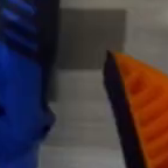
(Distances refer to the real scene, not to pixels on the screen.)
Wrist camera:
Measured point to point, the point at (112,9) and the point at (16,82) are seven centimetres apart.
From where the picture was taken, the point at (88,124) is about twenty-five centimetres away.
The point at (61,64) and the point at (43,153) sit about six centimetres from each other.
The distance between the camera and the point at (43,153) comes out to twenty-five centimetres.
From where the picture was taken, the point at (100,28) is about twenty-two centimetres away.
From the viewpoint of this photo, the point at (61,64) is twenty-three centimetres away.
